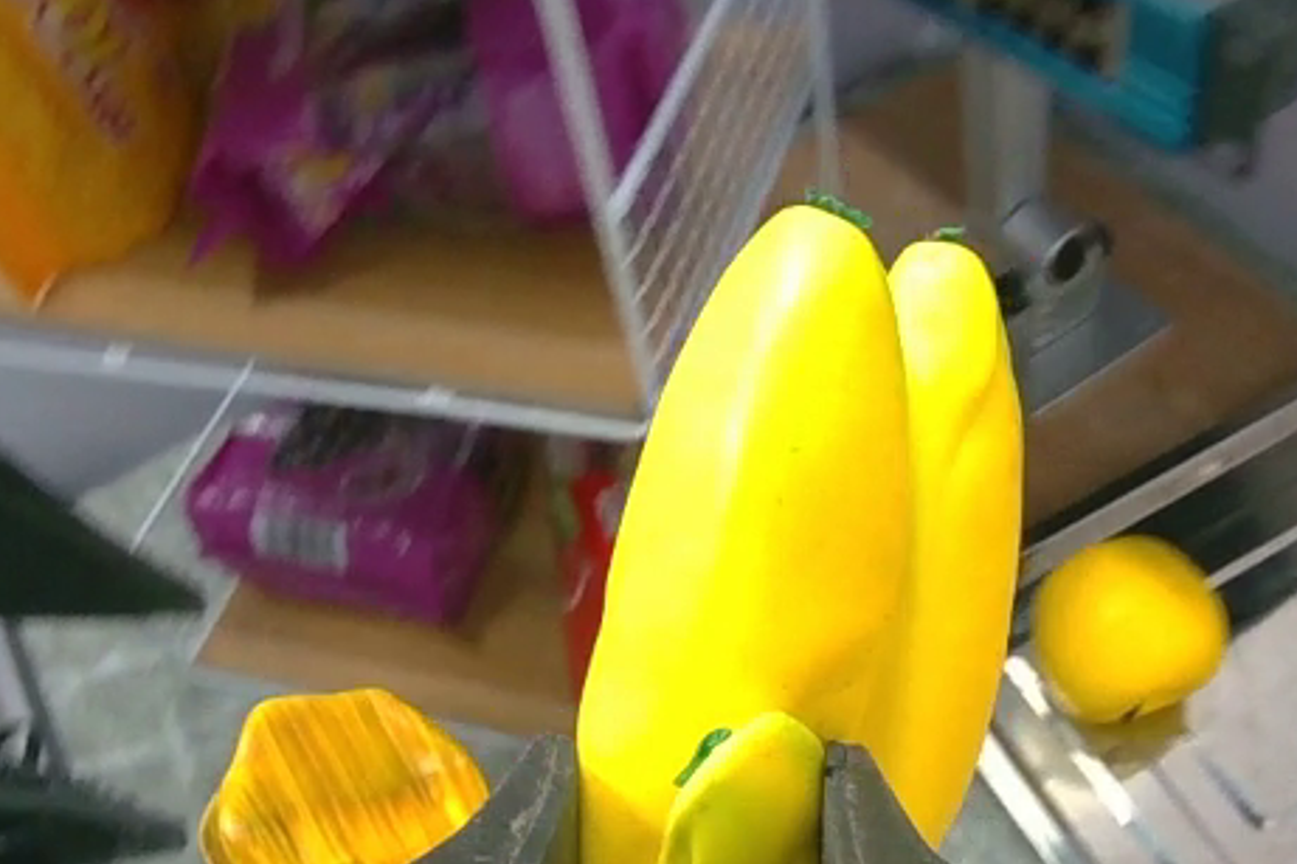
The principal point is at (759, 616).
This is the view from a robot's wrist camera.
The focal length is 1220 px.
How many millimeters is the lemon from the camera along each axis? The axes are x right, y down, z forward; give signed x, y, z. (148, 4, 493)
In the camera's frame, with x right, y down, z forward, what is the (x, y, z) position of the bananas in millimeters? (6, -5, 132)
